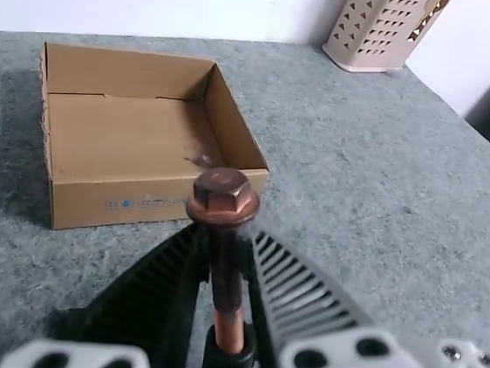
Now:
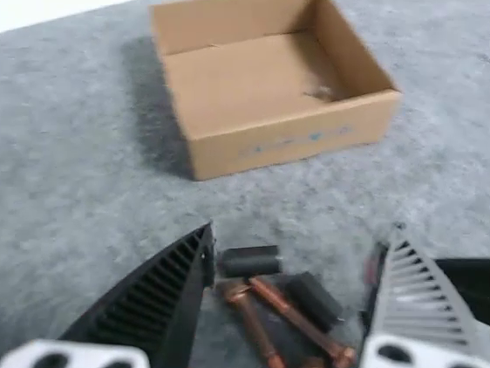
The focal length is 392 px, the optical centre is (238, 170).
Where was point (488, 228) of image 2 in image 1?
hidden
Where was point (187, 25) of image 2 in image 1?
[78, 69]
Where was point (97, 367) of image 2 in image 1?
on the gripper
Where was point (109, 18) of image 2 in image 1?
out of view
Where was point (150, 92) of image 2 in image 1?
[20, 126]
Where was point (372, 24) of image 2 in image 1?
[256, 109]
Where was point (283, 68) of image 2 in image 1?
[169, 131]
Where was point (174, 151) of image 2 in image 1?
[33, 193]
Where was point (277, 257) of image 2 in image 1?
hidden
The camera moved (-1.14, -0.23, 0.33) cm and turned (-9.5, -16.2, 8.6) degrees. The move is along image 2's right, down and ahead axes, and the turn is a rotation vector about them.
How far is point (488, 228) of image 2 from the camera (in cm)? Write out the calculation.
In image 1: hidden, so can't triangulate
Depth ≈ 27.4 cm
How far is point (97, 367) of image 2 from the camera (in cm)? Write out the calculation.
In image 1: it moves with the camera, so can't triangulate
Depth ≈ 7.1 cm
